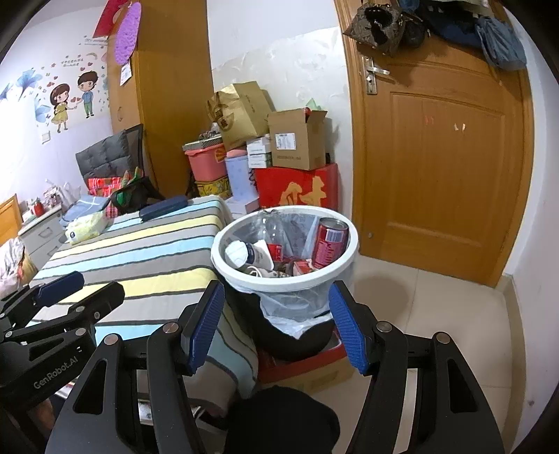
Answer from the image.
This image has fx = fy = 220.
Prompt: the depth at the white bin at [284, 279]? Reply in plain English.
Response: 25.7 centimetres or so.

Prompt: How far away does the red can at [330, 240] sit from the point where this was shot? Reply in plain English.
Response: I'd say 33.6 centimetres.

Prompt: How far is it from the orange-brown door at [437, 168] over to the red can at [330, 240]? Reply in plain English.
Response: Looks like 73.0 centimetres.

